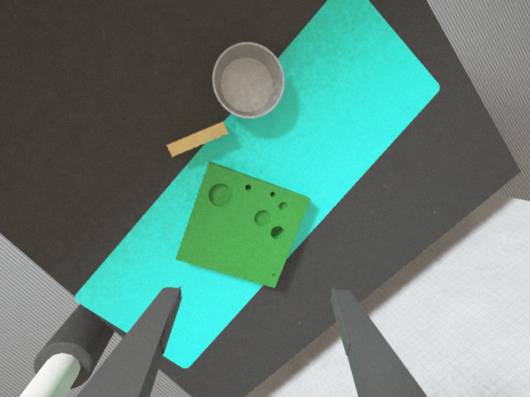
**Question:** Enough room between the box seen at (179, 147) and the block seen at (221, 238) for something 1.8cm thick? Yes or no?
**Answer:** Yes

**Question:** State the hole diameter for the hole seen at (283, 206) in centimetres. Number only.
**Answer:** 1.4

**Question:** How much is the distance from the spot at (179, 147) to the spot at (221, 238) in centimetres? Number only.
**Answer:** 15.4

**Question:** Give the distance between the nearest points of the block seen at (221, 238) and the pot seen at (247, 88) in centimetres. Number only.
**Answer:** 7.9

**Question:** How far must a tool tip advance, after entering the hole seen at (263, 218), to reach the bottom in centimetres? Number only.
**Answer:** 0.6

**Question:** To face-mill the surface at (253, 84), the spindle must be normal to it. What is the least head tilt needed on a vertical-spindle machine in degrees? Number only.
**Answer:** 0

